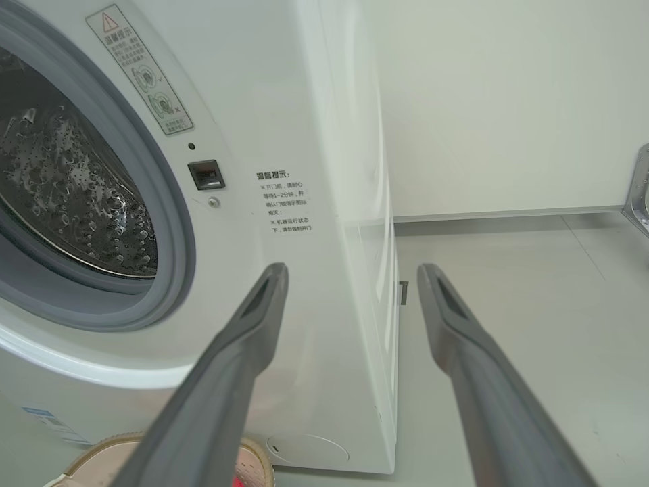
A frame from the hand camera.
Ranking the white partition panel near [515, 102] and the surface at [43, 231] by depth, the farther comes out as the white partition panel near [515, 102].
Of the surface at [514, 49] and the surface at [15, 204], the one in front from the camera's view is the surface at [15, 204].
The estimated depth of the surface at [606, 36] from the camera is 60.7cm.
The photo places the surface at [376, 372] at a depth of 32.5cm.
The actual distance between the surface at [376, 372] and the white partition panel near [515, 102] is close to 67.0cm.
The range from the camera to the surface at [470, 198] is 83.0cm.
